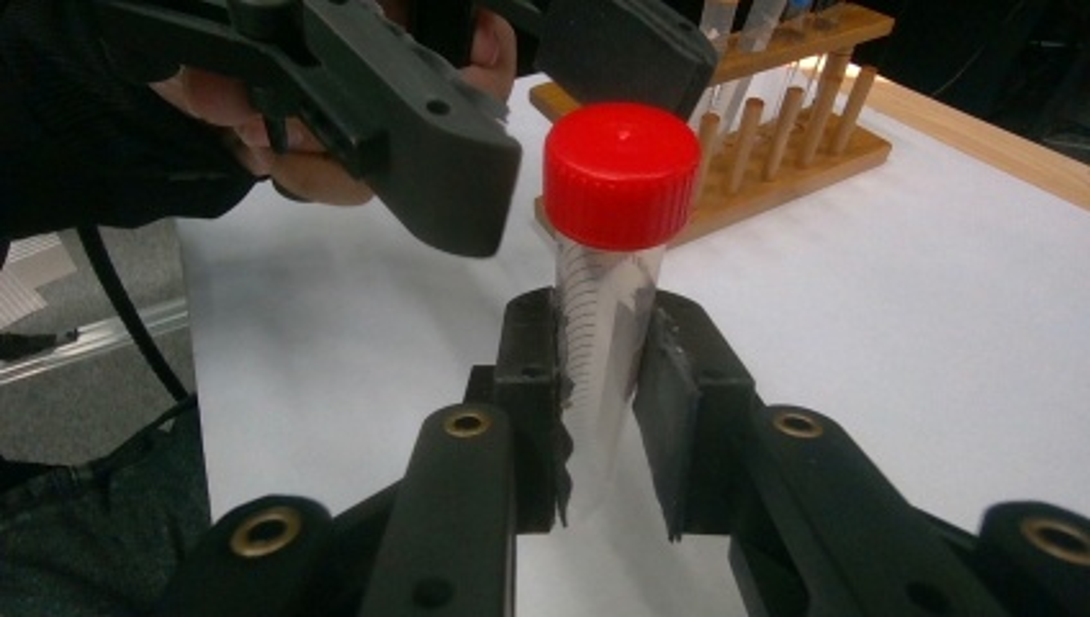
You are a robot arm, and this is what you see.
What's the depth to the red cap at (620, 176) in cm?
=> 5.5
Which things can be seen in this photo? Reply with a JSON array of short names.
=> ["capped plastic tube", "black gripper jaws", "second black gripper", "human hand", "wooden rack", "clear tubes", "white table surface", "black cable"]
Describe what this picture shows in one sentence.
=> A black gripper holds a clear plastic tube with a red screw cap over a white surface, while a person's hand holds another black gripper nearby and a wooden rack stands behind.
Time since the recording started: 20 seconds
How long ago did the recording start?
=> 20 seconds
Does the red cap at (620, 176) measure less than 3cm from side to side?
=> yes
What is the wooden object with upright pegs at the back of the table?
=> A test tube rack
